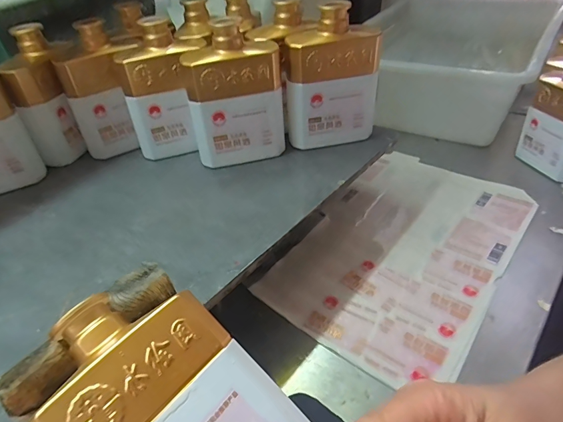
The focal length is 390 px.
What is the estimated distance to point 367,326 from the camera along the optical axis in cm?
45.2

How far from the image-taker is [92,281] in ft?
1.201

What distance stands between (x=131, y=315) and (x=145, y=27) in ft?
1.143

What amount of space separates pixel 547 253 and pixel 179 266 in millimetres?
476

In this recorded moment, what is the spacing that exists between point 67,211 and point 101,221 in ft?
0.177

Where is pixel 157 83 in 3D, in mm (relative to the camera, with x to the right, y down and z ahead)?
(-151, -155, 472)

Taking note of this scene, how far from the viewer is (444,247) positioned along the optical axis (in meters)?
0.538

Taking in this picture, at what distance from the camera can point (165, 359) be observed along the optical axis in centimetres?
21.7

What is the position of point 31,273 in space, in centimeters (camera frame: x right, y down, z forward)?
(-24.9, 6.2, 37.8)

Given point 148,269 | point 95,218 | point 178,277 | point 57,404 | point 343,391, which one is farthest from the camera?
point 95,218

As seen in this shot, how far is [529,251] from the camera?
1.740ft

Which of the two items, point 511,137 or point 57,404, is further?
point 511,137

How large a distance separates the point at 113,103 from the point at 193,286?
303mm

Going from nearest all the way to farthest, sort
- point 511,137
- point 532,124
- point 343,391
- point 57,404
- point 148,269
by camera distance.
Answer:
point 57,404 < point 148,269 < point 343,391 < point 532,124 < point 511,137

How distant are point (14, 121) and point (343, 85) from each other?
0.400 meters

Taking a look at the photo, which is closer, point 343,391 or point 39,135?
point 343,391

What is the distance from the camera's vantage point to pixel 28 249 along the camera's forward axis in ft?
1.320

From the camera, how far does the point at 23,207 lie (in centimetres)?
46.1

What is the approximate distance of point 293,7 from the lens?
485 mm

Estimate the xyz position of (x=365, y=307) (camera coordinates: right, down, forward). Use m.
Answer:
(0.102, 0.117, 0.475)

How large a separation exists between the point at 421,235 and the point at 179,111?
1.225 ft

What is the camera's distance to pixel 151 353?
0.707 feet

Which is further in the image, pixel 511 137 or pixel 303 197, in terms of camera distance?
pixel 511 137
